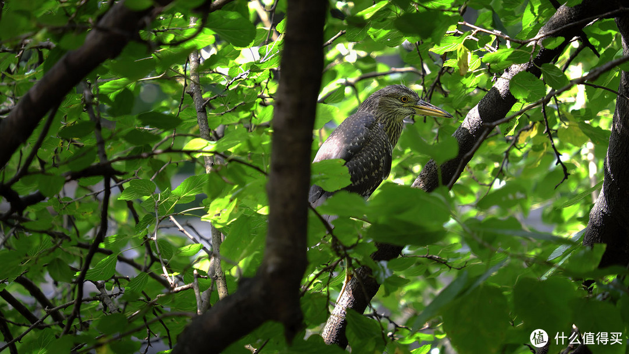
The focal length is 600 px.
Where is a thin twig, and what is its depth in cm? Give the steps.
Position in the image: (554, 147)
Edge pixels: (541, 104), (563, 181)
Apparent size = sqrt((563 - 541)**2 + (181 - 104)**2) = 80 px
True size ~ 12.7 cm
Depth = focal length * true size / apparent size = 600 * 12.7 / 80 = 95.2 cm
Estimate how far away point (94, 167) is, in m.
0.658
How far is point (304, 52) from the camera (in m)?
0.581
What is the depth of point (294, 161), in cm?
58.4
